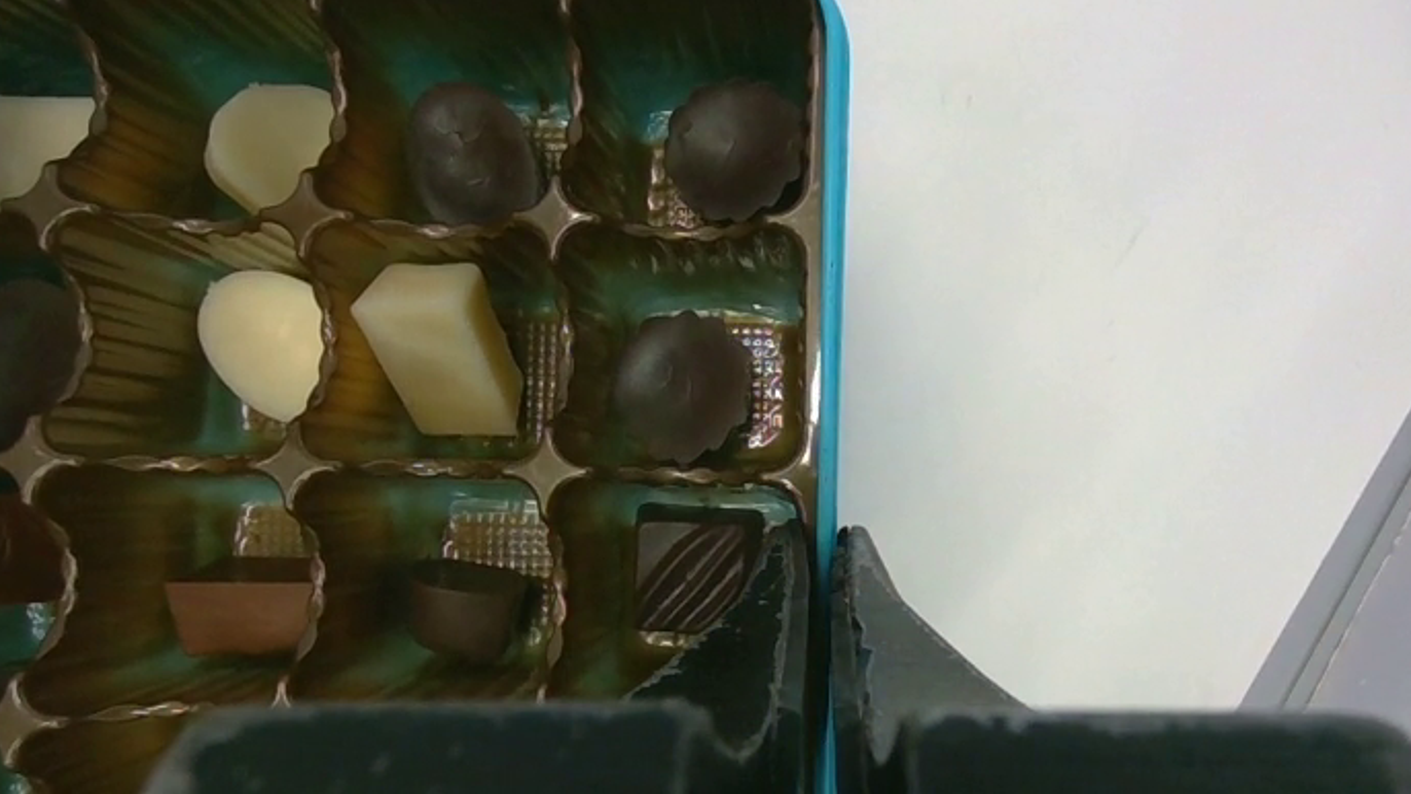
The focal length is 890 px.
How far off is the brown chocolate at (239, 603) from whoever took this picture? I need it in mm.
174
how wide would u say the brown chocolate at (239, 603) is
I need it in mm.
19
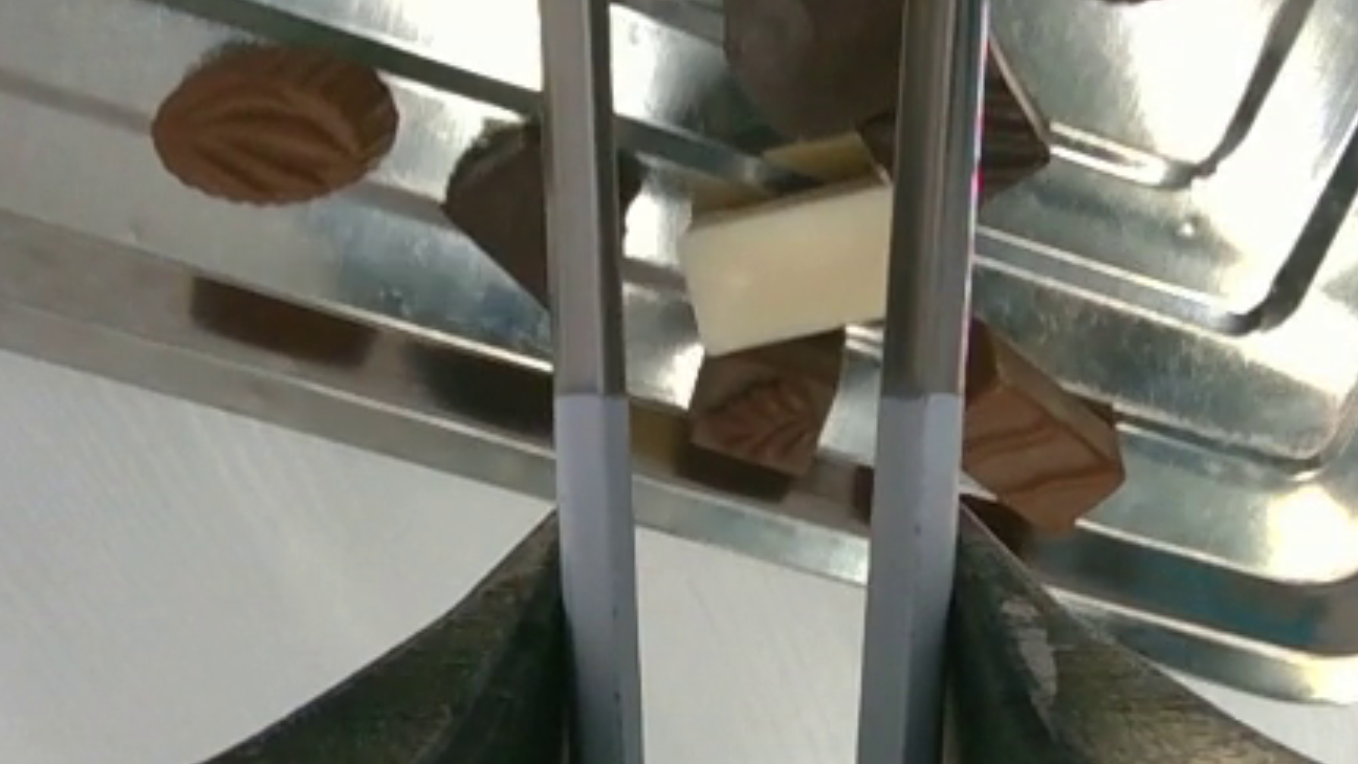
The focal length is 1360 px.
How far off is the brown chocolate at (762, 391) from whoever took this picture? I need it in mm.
226
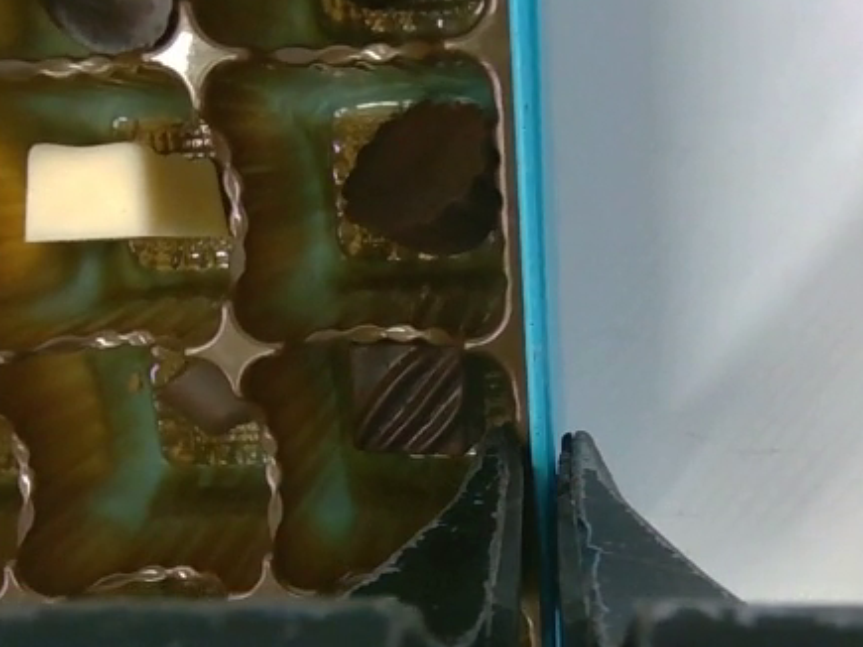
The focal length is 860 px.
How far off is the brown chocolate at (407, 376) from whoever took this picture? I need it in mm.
157
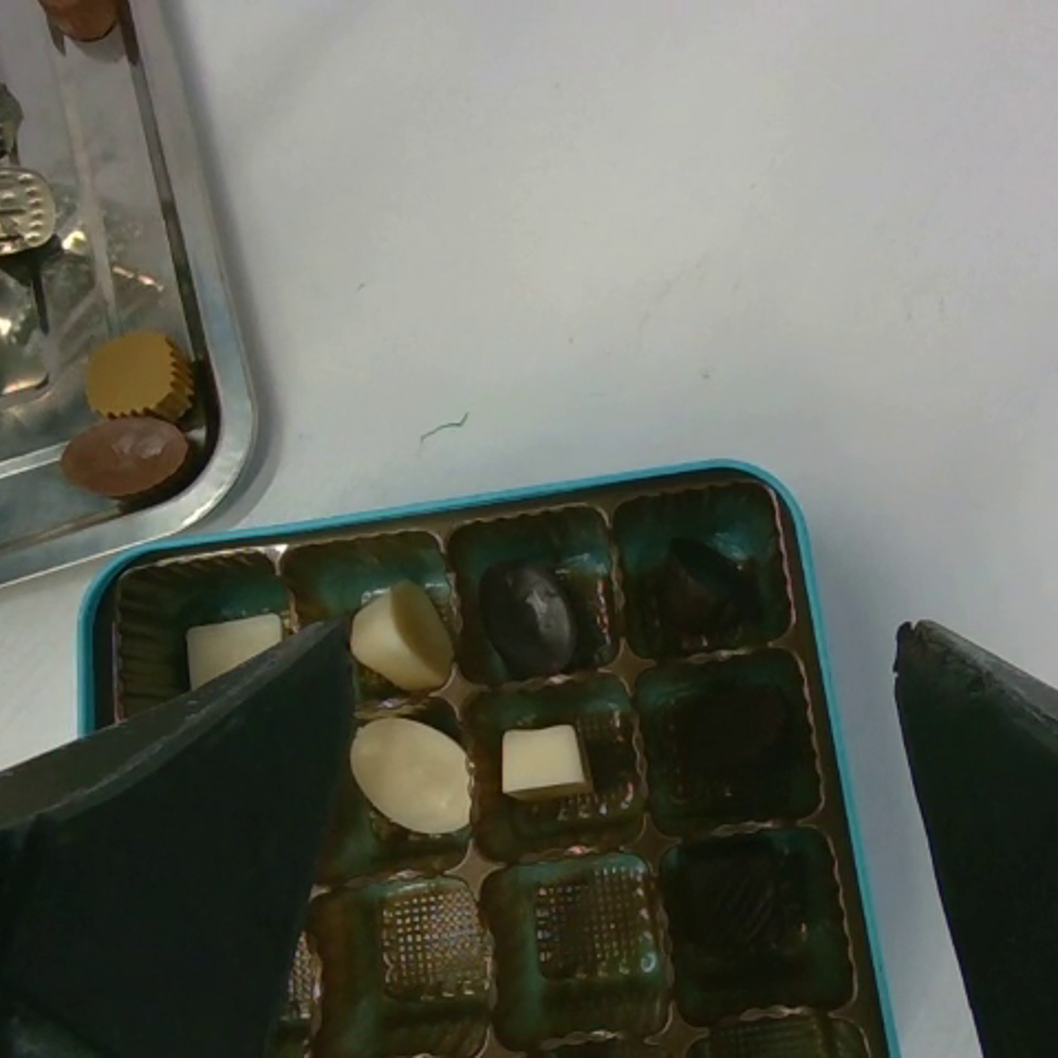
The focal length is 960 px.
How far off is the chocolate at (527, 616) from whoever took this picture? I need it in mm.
259
